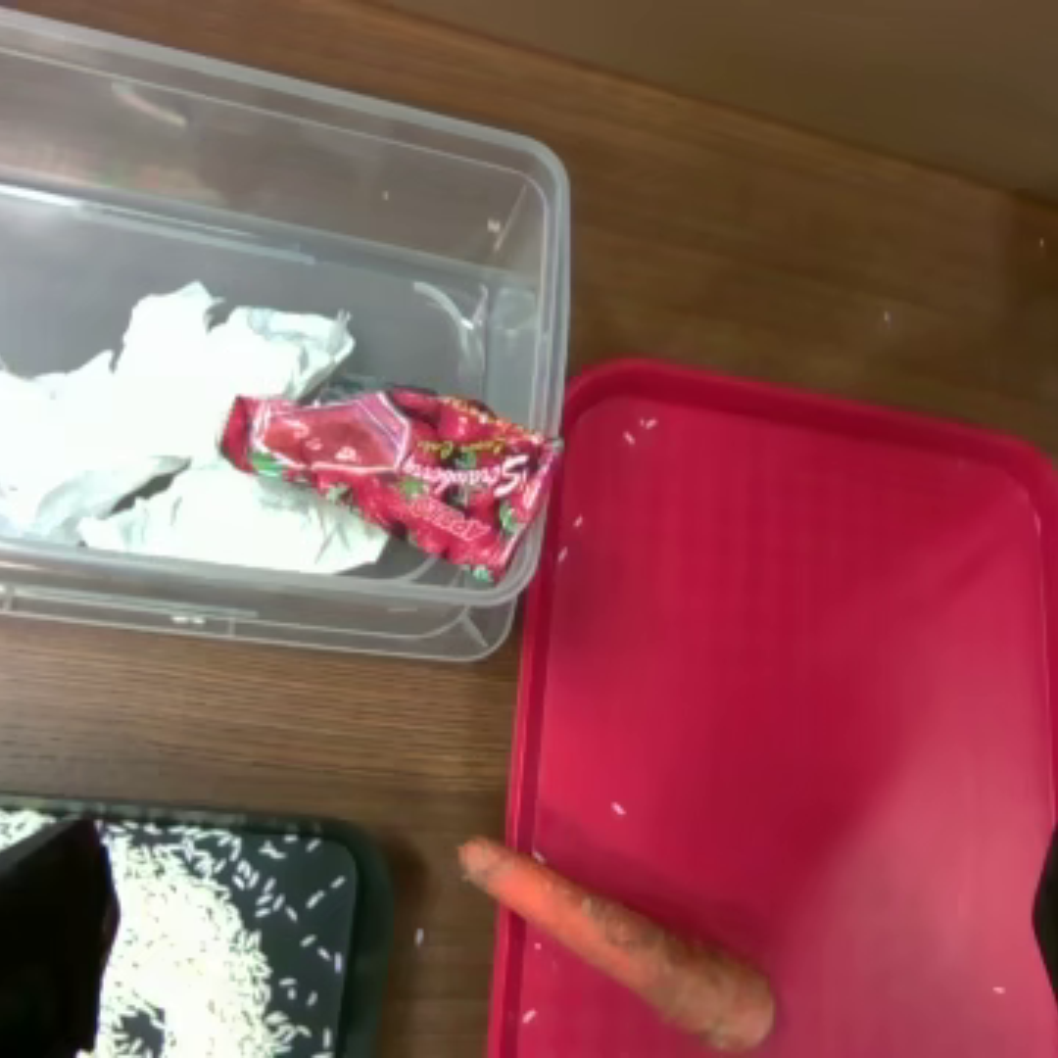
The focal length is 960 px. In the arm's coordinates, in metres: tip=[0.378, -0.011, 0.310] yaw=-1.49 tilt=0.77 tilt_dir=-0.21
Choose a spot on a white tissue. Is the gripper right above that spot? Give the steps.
White tissue: pixel (63, 439)
Going straight down, the gripper lands at: (373, 812)
Gap right in the image ~ -0.127 m
Gap up in the image ~ 0.137 m
Image right, in the arm's axes = (cos(yaw), sin(yaw)) = (cos(-1.49), sin(-1.49)) = (0.081, -0.997)
Image up, in the arm's axes = (-sin(yaw), cos(yaw)) = (0.997, 0.081)
Move = gap right * image right + gap up * image up = -0.127 * (0.081, -0.997) + 0.137 * (0.997, 0.081) = (0.126, 0.138) m
Target = tip + move = (0.378, -0.011) + (0.126, 0.138) = (0.504, 0.127) m
Distance to move = sqrt(0.126**2 + 0.138**2) = 0.187 m
Lined up (within 0.02 m)? 0.187 >= 0.02, so no
